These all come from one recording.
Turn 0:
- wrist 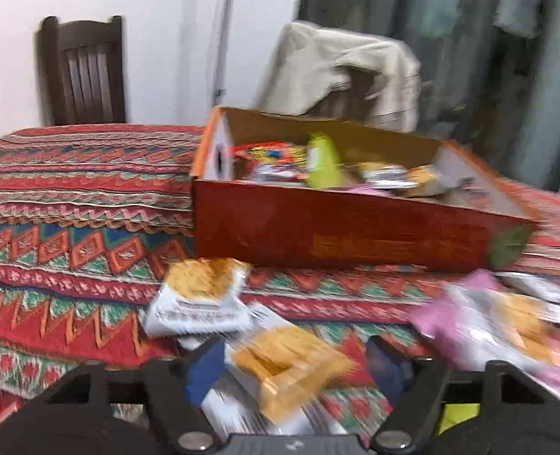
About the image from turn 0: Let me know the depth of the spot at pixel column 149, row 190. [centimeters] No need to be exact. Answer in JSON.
{"value_cm": 34}
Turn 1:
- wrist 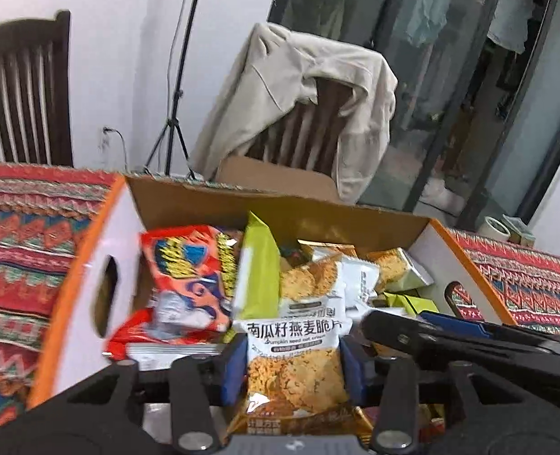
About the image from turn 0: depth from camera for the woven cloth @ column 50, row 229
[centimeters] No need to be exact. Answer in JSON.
{"value_cm": 26}
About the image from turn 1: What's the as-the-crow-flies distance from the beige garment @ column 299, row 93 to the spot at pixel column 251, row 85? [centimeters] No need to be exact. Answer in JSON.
{"value_cm": 15}
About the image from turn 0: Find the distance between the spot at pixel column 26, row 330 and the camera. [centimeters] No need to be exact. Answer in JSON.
{"value_cm": 17}
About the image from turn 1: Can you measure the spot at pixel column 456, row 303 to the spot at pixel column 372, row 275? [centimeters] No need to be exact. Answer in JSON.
{"value_cm": 9}
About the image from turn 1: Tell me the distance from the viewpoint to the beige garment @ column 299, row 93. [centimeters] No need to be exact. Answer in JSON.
{"value_cm": 98}
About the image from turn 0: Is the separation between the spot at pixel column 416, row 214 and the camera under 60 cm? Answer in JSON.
{"value": true}
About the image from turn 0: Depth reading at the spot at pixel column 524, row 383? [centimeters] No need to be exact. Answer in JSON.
{"value_cm": 7}
